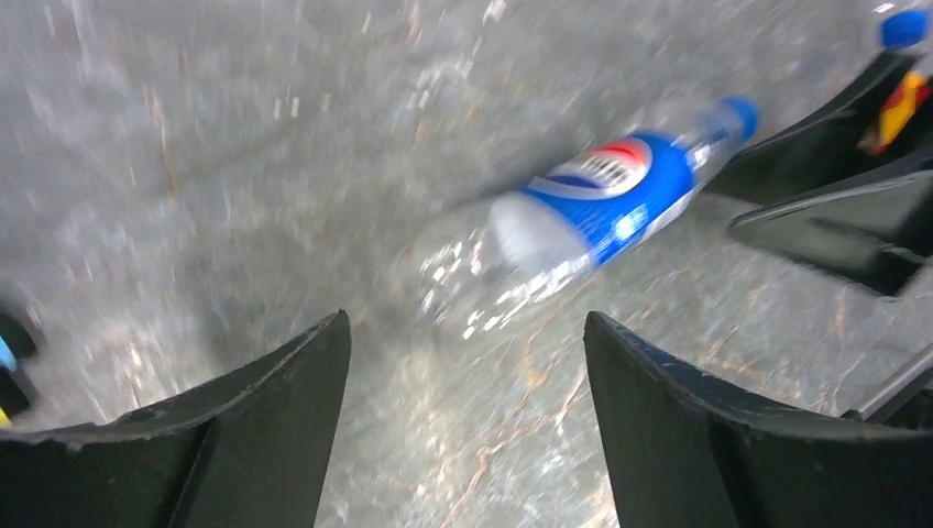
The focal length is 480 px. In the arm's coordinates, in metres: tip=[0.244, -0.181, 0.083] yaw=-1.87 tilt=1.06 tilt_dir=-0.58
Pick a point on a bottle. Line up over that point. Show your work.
Bottle: at (519, 253)
Spot straight below the gripper: (396, 323)
Error right in the picture ≈ 0.034 m
Error up in the picture ≈ 0.027 m
Picture right, in the arm's axes = (cos(yaw), sin(yaw)) = (cos(-1.87), sin(-1.87)) = (-0.295, -0.956)
Picture up, in the arm's axes = (-sin(yaw), cos(yaw)) = (0.956, -0.295)
Move = error right · picture right + error up · picture up = 0.034 · (-0.295, -0.956) + 0.027 · (0.956, -0.295) = (0.016, -0.040) m
Target = tip + move = (0.244, -0.181) + (0.016, -0.040) = (0.260, -0.221) m
Distance to move = √(0.016² + (-0.040)²) = 0.043 m
Already lined up (within 0.02 m)? 0.043 ≥ 0.02, so no
